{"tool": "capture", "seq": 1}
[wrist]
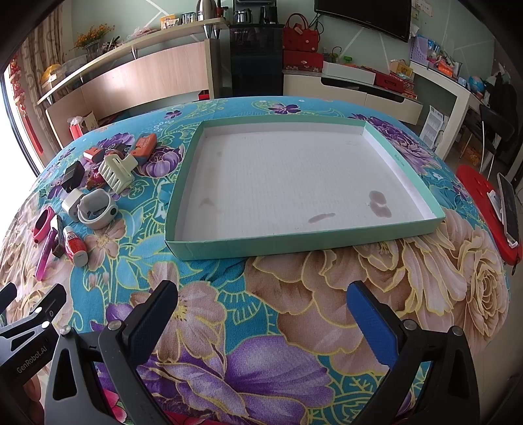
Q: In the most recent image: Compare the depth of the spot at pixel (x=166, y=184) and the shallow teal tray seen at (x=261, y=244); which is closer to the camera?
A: the shallow teal tray seen at (x=261, y=244)
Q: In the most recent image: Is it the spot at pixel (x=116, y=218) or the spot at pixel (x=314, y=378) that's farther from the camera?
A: the spot at pixel (x=116, y=218)
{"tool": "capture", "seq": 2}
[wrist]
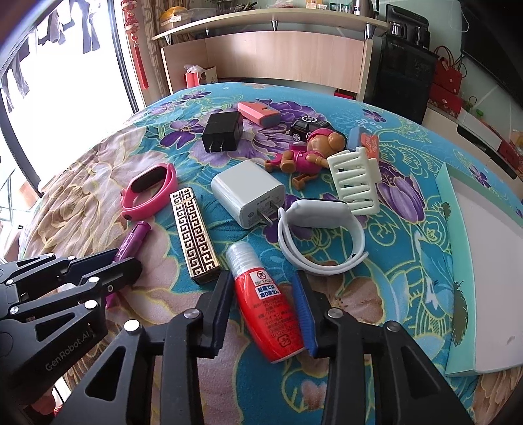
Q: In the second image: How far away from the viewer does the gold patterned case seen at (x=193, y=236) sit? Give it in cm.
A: ~12.9 cm
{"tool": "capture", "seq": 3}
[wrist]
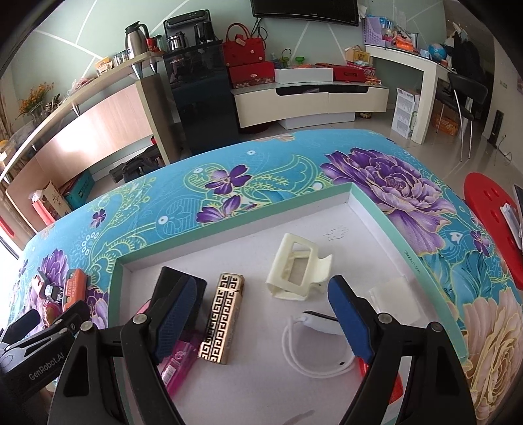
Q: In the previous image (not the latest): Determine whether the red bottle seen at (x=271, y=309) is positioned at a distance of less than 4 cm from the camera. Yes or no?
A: no
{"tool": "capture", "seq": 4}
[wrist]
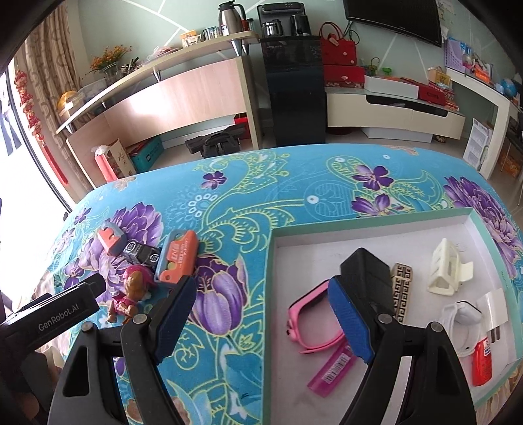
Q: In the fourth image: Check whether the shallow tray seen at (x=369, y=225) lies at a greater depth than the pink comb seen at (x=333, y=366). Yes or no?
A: yes
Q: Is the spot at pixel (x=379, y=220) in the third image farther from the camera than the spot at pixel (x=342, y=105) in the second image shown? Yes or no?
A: no
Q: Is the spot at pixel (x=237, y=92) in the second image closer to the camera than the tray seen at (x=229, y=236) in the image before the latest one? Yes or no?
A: no
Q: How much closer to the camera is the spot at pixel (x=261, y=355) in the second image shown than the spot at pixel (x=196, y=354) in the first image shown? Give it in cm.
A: 2.5 cm
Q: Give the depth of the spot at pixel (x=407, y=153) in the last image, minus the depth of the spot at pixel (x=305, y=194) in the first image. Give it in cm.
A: 6.8 cm
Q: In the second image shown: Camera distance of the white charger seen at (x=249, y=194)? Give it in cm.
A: ~13.5 cm
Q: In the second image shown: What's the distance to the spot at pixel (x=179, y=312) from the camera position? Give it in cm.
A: ~11.1 cm
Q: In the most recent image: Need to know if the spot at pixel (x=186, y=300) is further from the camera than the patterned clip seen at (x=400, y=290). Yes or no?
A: no
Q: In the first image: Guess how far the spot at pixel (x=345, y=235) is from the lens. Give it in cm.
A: ~15.5 cm
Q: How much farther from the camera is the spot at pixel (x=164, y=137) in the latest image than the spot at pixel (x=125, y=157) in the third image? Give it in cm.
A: 19.8 cm
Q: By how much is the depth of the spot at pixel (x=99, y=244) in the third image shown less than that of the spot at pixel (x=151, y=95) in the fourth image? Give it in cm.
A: 79.5 cm
